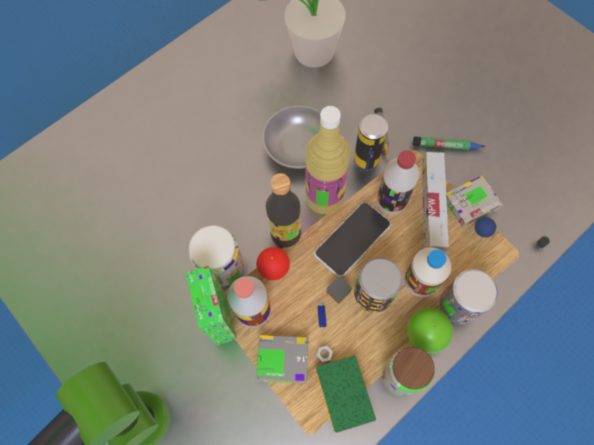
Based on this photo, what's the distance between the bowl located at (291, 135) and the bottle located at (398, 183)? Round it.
11 inches
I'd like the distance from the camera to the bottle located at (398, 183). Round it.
38 inches
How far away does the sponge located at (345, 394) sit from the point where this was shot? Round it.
36 inches
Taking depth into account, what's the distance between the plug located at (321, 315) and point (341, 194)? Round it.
9 inches
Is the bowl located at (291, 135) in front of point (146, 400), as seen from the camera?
no
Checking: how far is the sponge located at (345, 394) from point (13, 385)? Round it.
48 inches
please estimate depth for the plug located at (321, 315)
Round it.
39 inches
